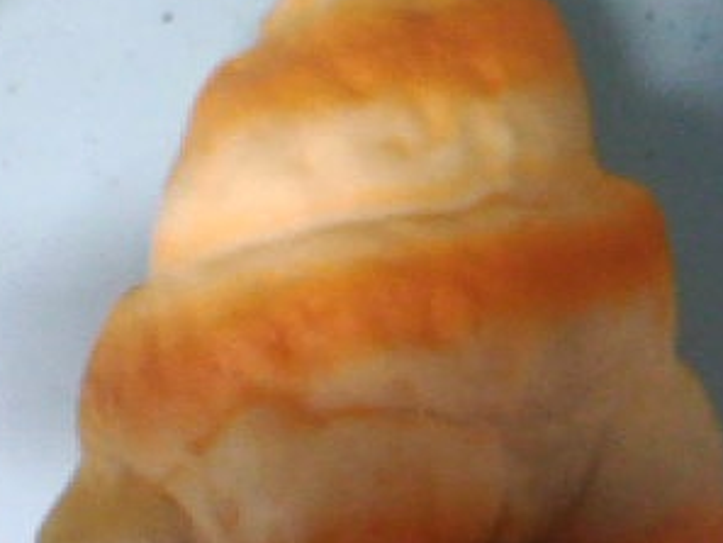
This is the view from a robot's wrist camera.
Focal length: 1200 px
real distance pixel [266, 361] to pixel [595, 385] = 0.03 m
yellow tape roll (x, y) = Yellow tape roll not visible
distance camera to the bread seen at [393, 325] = 0.11 m
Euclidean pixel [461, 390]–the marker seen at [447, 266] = No marker visible
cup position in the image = Not in frame
